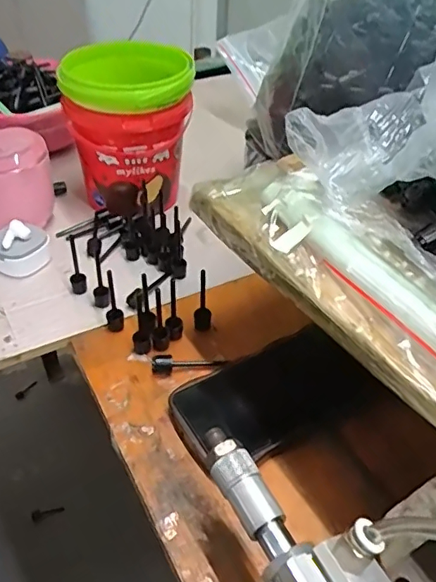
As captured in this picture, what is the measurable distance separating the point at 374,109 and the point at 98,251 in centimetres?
30.3

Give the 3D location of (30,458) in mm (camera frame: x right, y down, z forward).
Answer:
(-409, 365, 1133)

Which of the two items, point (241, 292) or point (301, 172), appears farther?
point (241, 292)

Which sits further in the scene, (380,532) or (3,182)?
(3,182)

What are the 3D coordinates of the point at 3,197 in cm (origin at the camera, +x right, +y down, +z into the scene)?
(-22.3, -9.7, 53.4)

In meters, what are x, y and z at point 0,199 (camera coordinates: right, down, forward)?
(-0.228, -0.095, 0.537)

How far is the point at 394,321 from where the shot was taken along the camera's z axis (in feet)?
0.898

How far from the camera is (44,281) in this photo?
1.655 feet

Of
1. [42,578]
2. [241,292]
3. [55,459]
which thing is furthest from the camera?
[55,459]

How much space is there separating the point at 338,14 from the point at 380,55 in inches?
2.01

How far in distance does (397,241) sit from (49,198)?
0.394 metres

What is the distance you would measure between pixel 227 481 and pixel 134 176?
352 mm

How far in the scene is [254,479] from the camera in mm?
281

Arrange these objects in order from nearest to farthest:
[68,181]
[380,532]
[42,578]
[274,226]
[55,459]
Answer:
[380,532], [274,226], [68,181], [42,578], [55,459]

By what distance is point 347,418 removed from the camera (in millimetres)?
383

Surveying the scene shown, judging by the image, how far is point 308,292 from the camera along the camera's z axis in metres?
0.306

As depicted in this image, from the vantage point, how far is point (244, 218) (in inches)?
13.77

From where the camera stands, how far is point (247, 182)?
38.3 centimetres

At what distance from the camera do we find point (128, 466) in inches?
14.35

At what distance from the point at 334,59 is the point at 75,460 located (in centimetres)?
97.9

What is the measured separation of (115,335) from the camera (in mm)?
447

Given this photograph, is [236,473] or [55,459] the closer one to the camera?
[236,473]

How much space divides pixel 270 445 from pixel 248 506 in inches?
3.77
